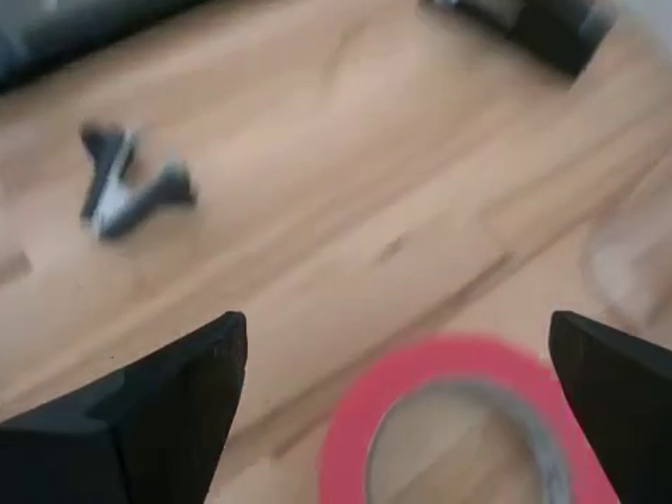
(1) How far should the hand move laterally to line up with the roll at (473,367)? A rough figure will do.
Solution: right by 41 mm
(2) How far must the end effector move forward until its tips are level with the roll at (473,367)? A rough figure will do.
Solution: approx. 83 mm
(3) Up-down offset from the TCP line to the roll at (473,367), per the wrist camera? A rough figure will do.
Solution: down by 64 mm
